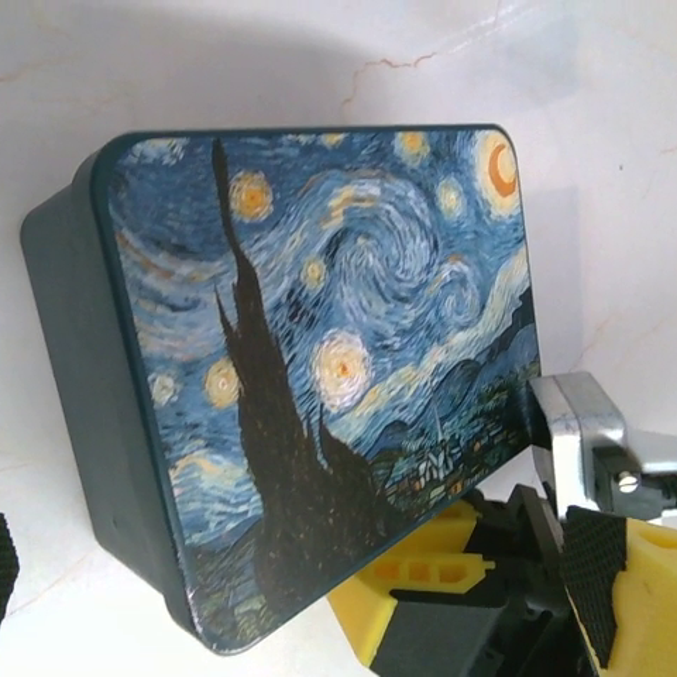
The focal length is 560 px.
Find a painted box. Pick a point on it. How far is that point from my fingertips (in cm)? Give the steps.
Where the fingertips would meet: pixel (285, 544), depth ≈ 9.4 cm
Painted box: pixel (289, 318), depth ≈ 14.8 cm
Ahead = object depth - fingertip depth = 14.8 - 9.4 = 5.4 cm
Right of the fingertips ≈ 0.2 cm
Down from the fingertips ≈ -4.0 cm
Distance = √(ahead² + right² + down²) = √(5.4² + 0.2² + (-4.0)²) = 6.7 cm
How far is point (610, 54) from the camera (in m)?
0.451
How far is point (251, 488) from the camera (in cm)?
14.1
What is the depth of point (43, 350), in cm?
18.1
